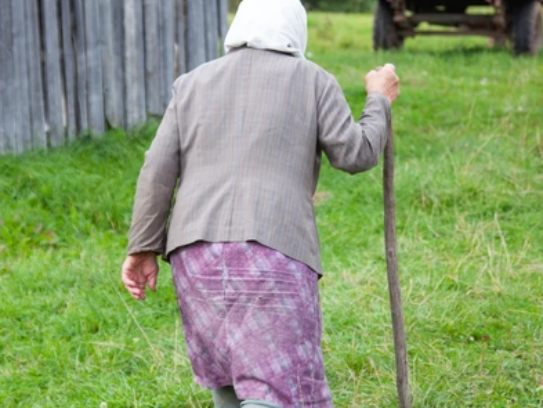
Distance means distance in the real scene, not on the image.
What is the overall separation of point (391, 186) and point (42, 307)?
2.27 meters

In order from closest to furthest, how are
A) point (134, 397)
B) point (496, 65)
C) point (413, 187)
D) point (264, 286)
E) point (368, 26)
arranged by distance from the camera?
1. point (264, 286)
2. point (134, 397)
3. point (413, 187)
4. point (496, 65)
5. point (368, 26)

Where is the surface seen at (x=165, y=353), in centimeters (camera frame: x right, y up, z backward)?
(-47, -66, -457)

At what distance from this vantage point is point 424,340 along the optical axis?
15.9ft

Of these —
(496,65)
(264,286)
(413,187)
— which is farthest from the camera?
(496,65)

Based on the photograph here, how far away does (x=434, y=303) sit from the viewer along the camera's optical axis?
5254 millimetres

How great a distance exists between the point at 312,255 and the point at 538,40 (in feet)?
39.4

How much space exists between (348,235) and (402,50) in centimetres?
899

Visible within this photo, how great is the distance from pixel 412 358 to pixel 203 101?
183cm

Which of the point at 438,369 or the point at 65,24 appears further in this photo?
the point at 65,24

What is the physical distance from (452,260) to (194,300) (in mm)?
2928

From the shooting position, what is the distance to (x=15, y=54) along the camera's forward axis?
760 cm

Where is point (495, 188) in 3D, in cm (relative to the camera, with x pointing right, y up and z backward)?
(156, 11, -743)

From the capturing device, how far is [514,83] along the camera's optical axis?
11867 mm

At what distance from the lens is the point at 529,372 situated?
4612 millimetres

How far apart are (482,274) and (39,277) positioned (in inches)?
93.8

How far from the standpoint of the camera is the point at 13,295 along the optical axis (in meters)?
5.26

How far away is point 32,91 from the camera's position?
772 centimetres

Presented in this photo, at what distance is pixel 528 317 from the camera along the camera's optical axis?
5200mm

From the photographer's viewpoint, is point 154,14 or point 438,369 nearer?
point 438,369

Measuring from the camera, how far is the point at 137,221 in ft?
11.2

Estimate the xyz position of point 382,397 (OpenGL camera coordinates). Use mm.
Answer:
(436, -769, -4224)

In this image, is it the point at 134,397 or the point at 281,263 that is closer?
the point at 281,263
